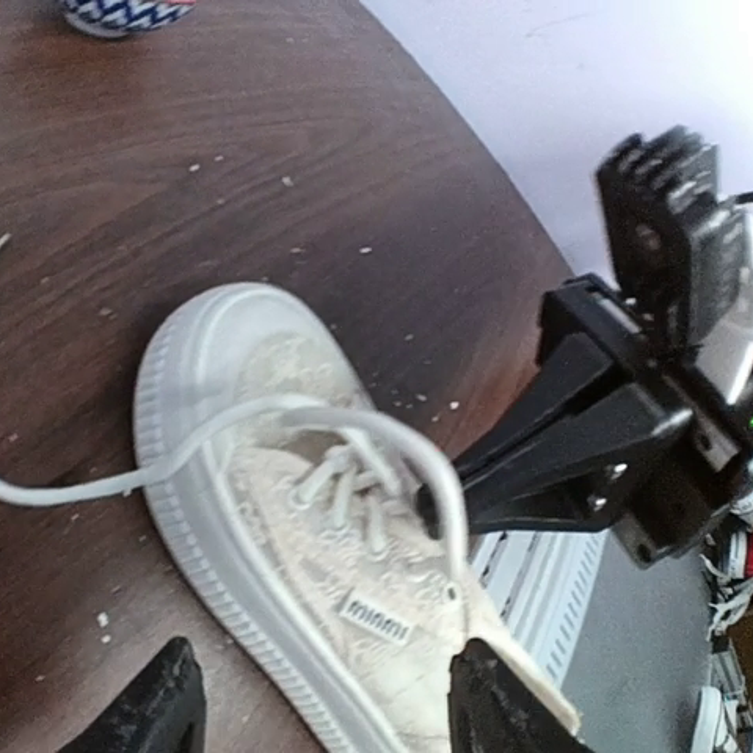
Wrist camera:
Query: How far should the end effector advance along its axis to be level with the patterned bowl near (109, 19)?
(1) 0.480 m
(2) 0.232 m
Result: 2
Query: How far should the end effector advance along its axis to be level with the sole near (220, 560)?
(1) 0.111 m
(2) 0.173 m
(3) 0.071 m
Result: 3
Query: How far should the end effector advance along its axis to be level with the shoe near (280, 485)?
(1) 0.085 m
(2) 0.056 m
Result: 1
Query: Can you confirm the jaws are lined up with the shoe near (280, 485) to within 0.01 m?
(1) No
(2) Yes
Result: 1
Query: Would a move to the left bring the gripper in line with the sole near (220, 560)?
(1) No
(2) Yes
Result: 2
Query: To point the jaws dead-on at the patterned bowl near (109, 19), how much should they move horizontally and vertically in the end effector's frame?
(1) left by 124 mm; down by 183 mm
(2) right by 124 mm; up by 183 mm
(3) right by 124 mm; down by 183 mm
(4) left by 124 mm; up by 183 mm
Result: 4
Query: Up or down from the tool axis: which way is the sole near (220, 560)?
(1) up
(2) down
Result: 2
